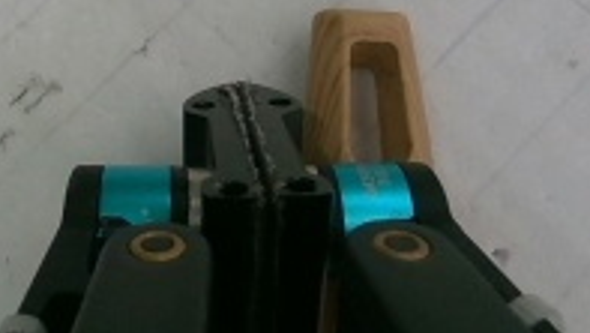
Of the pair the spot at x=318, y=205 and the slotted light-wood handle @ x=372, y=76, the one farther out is the slotted light-wood handle @ x=372, y=76.
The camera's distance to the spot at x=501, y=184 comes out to 4.5 in.
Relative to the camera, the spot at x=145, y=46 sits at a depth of 4.5 in.
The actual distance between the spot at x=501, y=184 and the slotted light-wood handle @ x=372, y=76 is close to 1.1 in.
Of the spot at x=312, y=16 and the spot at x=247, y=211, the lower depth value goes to the spot at x=247, y=211.
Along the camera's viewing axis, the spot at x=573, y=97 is 4.7 in out.
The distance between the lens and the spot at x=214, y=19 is 4.5 in.
